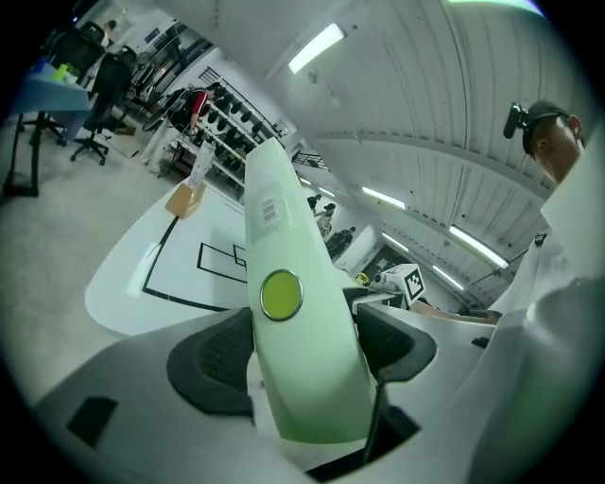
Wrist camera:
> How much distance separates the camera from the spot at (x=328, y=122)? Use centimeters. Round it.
265 cm.
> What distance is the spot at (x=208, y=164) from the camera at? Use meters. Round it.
0.26 m.
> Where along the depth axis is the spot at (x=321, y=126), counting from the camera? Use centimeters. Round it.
294 cm.
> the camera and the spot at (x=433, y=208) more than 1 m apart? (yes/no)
Yes.
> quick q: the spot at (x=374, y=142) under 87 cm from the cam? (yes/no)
No.
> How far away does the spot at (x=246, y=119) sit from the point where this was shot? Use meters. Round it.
2.13 m.
